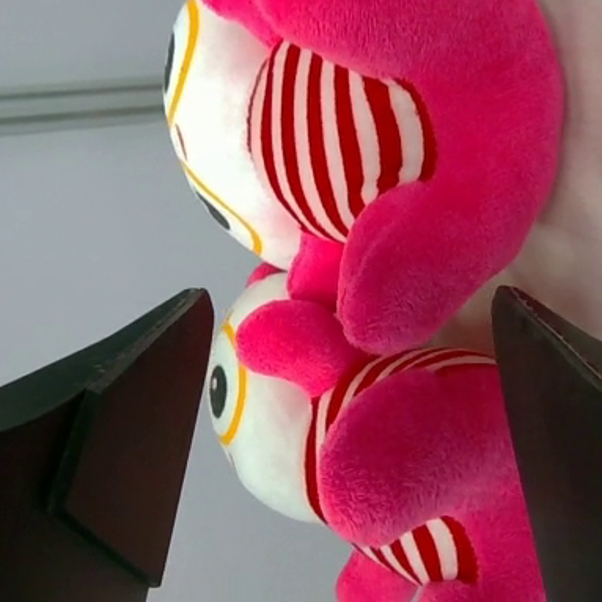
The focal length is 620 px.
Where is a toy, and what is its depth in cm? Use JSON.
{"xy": [398, 106], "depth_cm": 15.5}
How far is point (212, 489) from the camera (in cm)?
39.1
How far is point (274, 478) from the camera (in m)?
0.229
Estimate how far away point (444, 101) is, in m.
0.151
